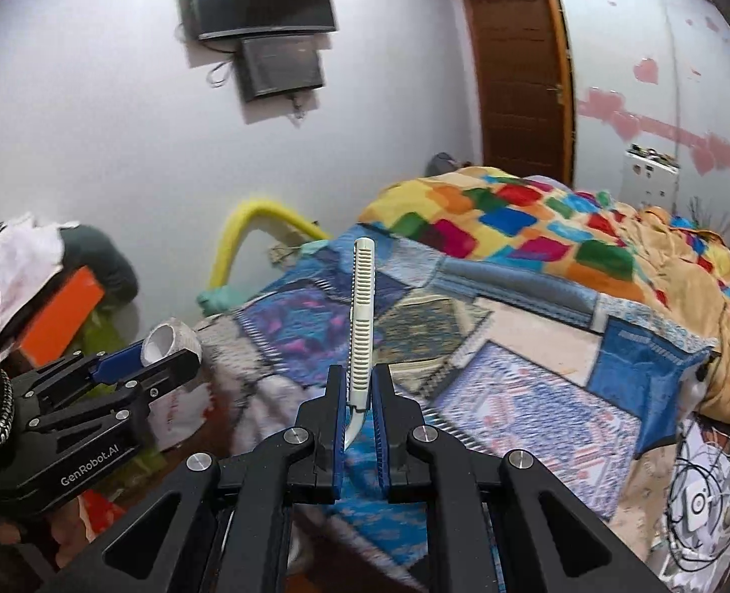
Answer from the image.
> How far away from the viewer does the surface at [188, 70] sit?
It's about 0.79 m away.
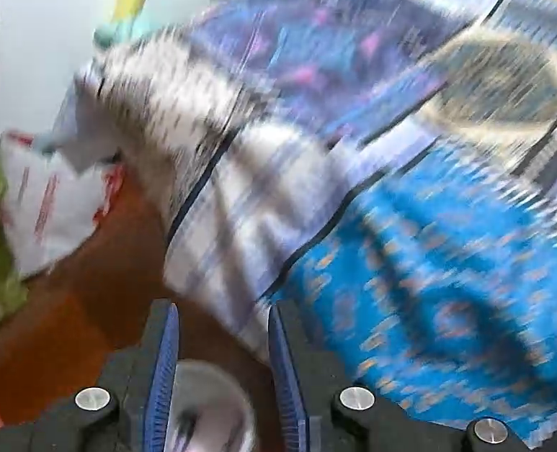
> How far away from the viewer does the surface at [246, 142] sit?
It's about 0.37 m away.
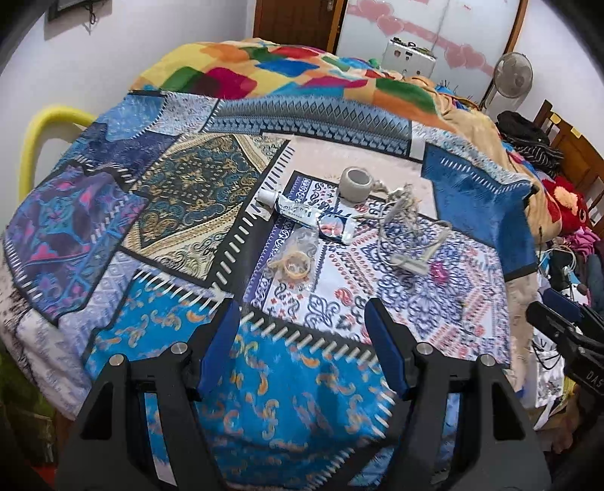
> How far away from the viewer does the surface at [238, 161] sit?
It's about 0.28 m away.
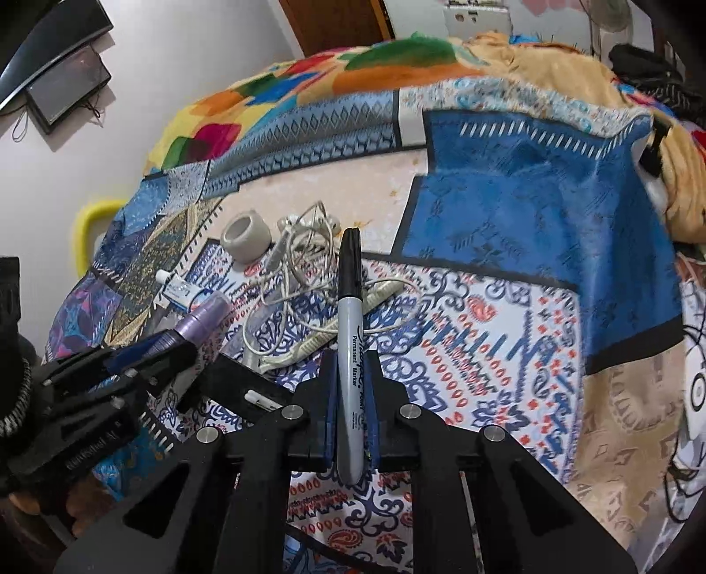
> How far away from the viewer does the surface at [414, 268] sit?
It's about 0.16 m away.
